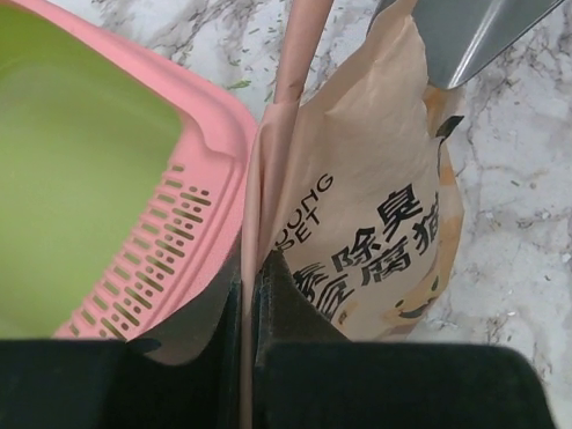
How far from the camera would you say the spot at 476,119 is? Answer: 0.417 meters, roughly.
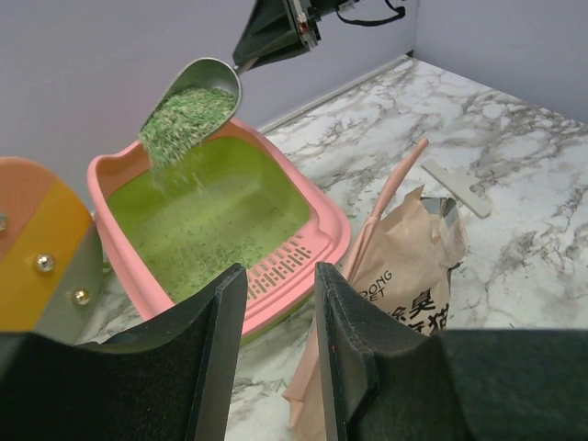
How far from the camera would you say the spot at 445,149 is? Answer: 0.668 meters, roughly.
